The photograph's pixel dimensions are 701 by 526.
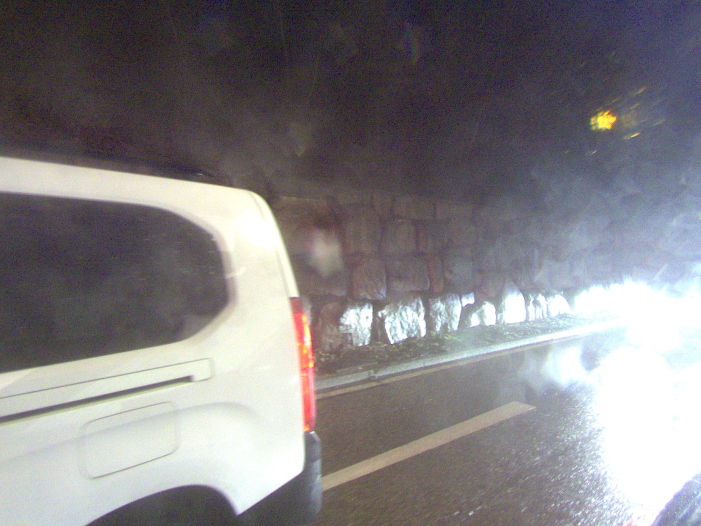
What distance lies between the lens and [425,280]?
8.15 metres

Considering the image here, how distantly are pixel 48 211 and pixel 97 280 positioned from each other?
245 mm

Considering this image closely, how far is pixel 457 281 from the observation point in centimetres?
882

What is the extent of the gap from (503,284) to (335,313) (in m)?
4.75

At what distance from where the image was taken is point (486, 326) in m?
8.90

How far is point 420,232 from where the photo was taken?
8.28 m

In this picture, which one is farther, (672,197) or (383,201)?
(672,197)

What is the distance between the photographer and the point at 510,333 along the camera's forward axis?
27.8 feet

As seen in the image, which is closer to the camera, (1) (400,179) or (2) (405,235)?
(2) (405,235)

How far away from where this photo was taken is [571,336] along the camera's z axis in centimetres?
910

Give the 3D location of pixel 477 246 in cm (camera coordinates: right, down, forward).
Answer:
(265, -33, 935)

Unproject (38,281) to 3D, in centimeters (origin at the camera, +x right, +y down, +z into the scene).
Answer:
(-96, 5, 135)

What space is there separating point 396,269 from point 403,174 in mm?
7217

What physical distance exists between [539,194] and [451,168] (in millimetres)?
5256

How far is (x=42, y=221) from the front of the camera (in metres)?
1.30

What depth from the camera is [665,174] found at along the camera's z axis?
84.2 feet

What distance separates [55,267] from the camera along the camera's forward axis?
1.37 m

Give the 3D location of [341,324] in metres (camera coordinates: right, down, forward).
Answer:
(-0.14, 0.90, 6.71)

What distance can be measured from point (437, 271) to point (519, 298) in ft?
9.36

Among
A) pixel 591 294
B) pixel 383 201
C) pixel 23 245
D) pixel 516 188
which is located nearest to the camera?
pixel 23 245

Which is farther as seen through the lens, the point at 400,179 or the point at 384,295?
the point at 400,179

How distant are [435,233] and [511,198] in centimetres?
1108

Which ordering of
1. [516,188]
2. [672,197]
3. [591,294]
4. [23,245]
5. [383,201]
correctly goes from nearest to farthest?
1. [23,245]
2. [383,201]
3. [591,294]
4. [516,188]
5. [672,197]
